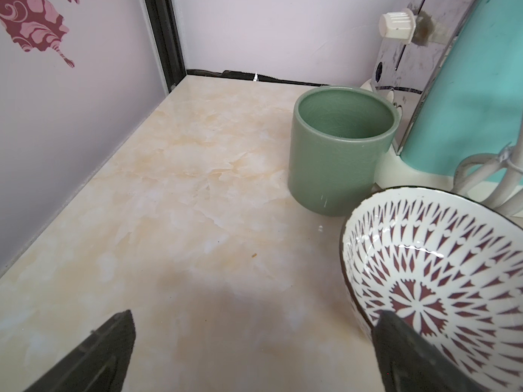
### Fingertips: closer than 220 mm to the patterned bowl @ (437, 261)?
Yes.

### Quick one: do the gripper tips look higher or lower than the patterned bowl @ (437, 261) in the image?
Lower.

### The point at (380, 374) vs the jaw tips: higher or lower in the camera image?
Lower.

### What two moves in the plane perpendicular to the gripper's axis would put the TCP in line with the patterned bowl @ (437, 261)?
123 mm right, then 30 mm down.

